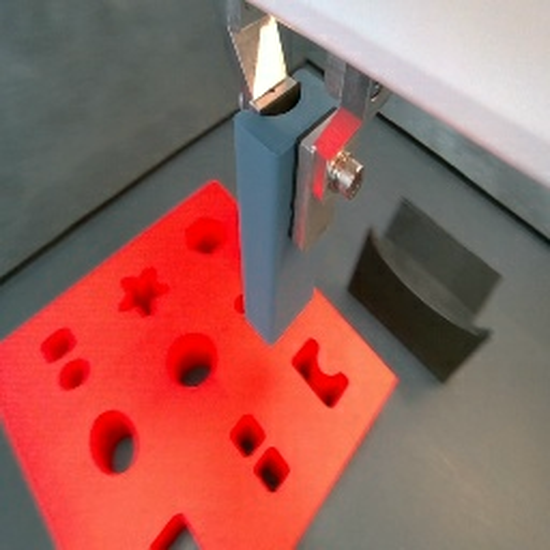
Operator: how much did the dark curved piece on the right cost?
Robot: i can't tell its price from the photo.
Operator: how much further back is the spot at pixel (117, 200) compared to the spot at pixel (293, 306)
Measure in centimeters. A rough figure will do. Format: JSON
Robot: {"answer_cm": 21}
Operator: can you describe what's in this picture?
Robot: a gripper holds a blue-grey block above a red board with variously shaped holes, with a dark curved piece lying on the grey surface nearby.
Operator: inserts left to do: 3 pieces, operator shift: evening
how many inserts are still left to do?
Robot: there are 3 pieces left to insert.
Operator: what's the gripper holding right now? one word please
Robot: block
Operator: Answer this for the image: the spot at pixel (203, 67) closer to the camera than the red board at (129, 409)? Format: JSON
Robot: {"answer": false}
